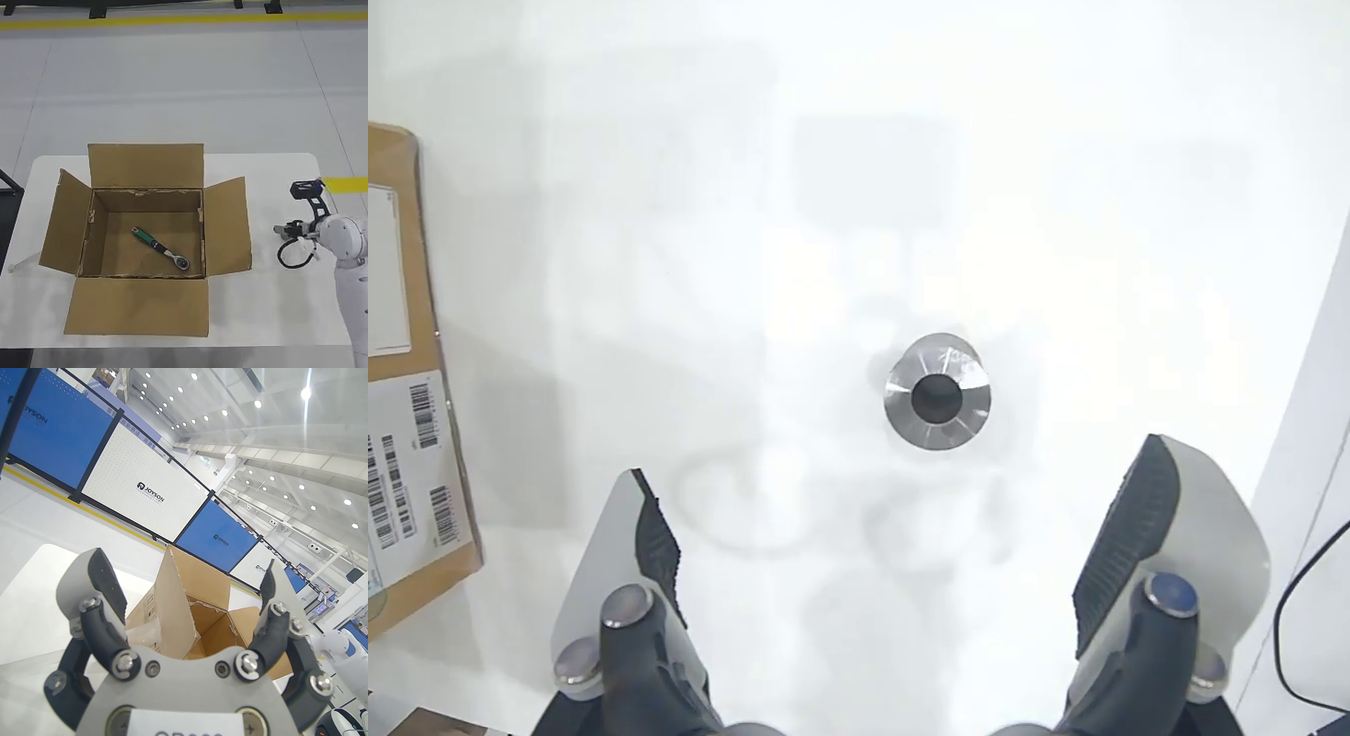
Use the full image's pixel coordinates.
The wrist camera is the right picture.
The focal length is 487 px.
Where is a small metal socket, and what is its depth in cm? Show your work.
Location: (936, 393)
Endpoints: (903, 438), (975, 350)
Size in the image = sqrt((975 - 903)^2 + (438 - 350)^2) = 114 px
Real size: about 4.1 cm
Distance from the camera = focal length * real size / size in the image = 487 * 4.1 / 114 = 17.5 cm
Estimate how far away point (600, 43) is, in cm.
18.9
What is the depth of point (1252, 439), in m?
0.215
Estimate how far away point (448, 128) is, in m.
0.206
